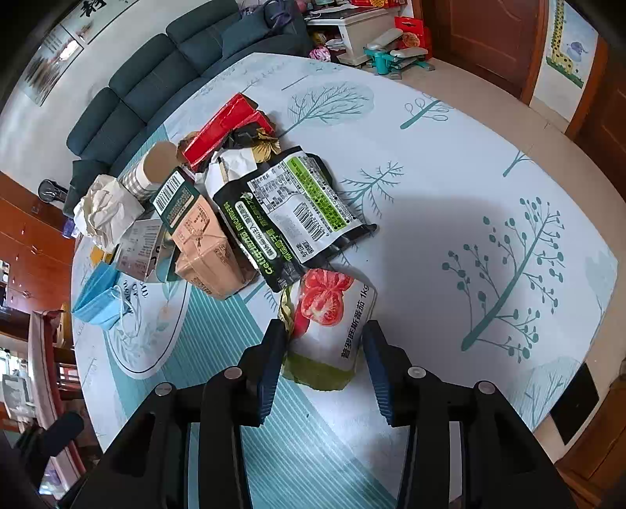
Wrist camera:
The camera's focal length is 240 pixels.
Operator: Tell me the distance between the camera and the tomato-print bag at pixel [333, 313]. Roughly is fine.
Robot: 11 cm.
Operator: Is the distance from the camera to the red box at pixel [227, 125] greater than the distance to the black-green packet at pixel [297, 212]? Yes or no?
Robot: Yes.
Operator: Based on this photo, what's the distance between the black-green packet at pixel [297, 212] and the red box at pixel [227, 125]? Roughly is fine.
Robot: 11 cm.
